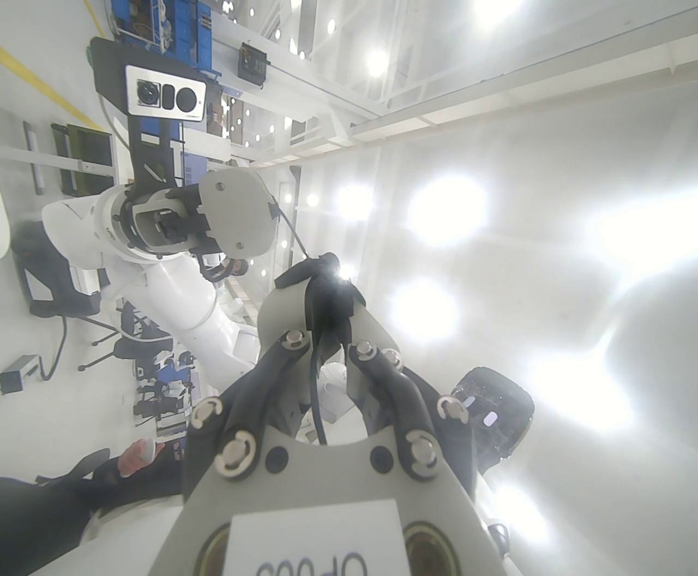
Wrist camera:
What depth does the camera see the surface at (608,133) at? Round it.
236 cm
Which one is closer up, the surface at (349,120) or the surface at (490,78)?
The surface at (490,78)
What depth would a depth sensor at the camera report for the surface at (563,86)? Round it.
259 cm
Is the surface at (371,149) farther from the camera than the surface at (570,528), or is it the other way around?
The surface at (371,149)
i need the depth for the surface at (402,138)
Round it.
440 cm
